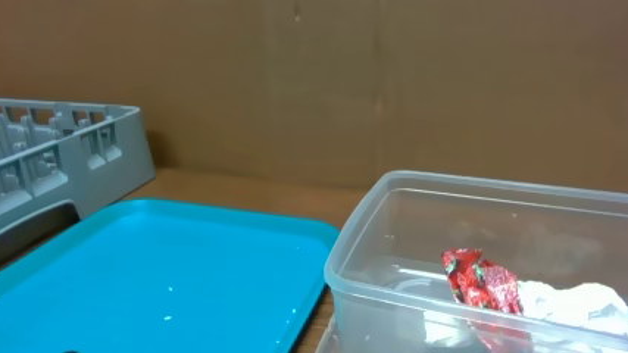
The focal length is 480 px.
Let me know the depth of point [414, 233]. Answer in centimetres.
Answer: 43.6 cm.
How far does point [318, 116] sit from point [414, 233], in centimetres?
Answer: 25.5 cm.
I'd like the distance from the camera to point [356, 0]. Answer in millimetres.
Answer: 566 mm.
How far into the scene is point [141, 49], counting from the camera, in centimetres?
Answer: 69.1 cm.
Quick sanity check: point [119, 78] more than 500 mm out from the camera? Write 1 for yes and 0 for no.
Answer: 1
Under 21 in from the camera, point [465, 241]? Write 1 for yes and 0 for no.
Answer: 1
